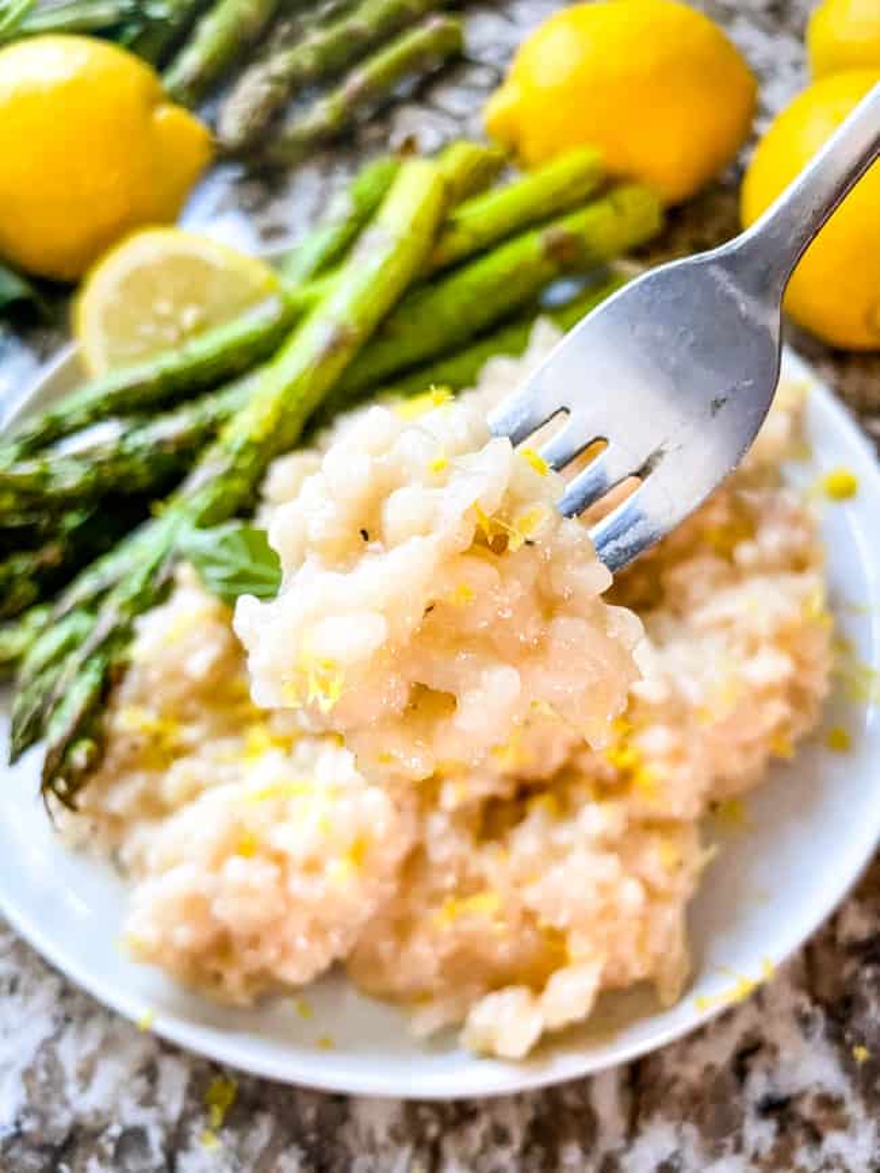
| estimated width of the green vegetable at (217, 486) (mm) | 14 |
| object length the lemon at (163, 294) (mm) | 50 |
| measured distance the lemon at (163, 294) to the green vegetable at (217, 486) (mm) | 64 |
